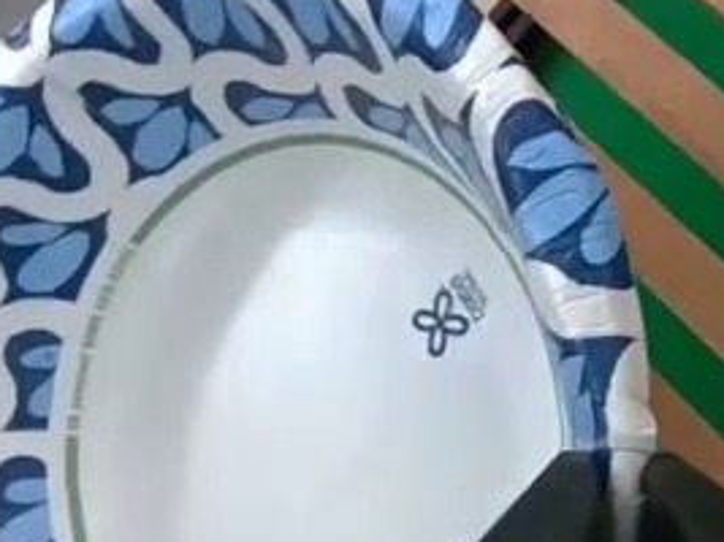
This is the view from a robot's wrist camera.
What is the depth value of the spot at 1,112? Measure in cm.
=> 19.1 centimetres
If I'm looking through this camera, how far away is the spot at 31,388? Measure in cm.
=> 20.3 centimetres
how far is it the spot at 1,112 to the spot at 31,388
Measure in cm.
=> 5.7 centimetres
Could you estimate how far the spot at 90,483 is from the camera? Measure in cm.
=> 20.1 centimetres
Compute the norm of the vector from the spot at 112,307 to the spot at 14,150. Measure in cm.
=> 3.7 centimetres
